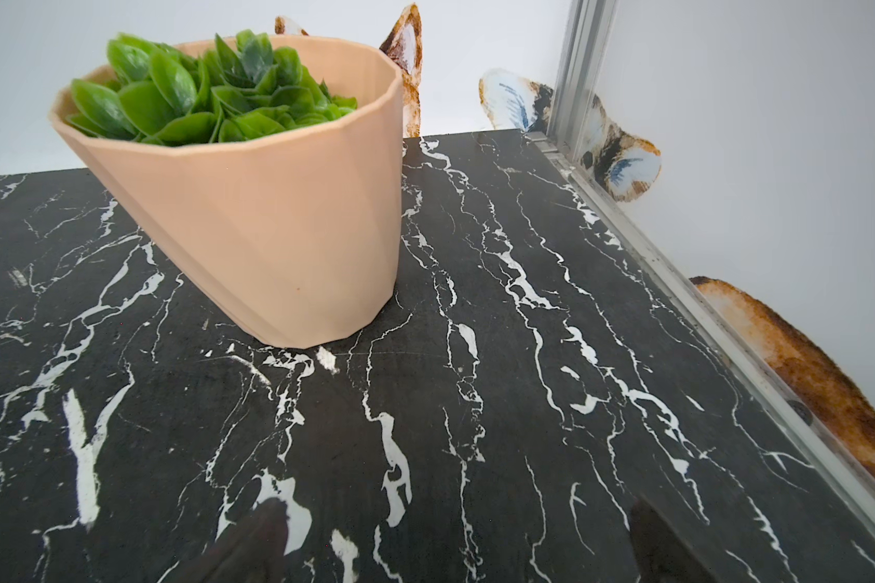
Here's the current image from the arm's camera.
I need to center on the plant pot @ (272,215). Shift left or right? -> Left, no doubt.
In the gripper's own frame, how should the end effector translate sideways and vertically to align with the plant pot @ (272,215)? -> Go 7.3 centimeters to the left and 6.0 centimeters up.
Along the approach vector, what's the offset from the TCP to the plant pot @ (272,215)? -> About 7.2 centimeters.
